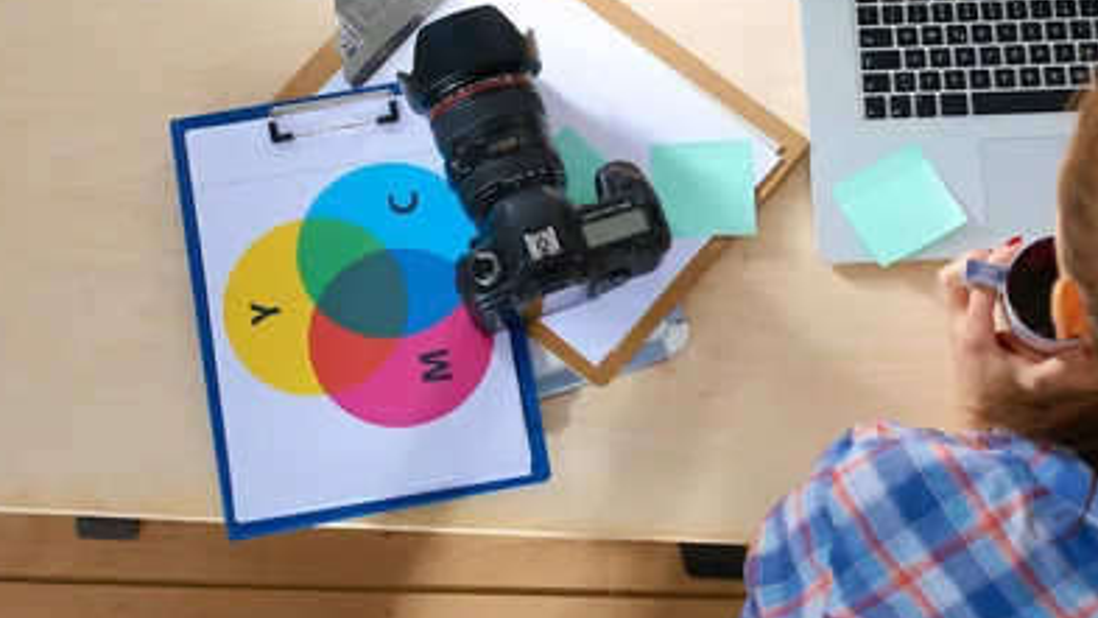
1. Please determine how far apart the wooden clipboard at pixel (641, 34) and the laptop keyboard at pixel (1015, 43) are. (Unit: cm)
About 28.3 cm
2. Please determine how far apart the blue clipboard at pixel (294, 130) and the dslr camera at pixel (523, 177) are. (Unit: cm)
About 21.0 cm
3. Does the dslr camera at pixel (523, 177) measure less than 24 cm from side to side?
Yes
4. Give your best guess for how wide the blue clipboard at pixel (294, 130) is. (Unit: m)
About 0.237 m
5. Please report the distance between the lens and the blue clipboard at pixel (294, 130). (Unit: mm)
About 1728 mm
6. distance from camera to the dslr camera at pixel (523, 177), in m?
About 1.619 m
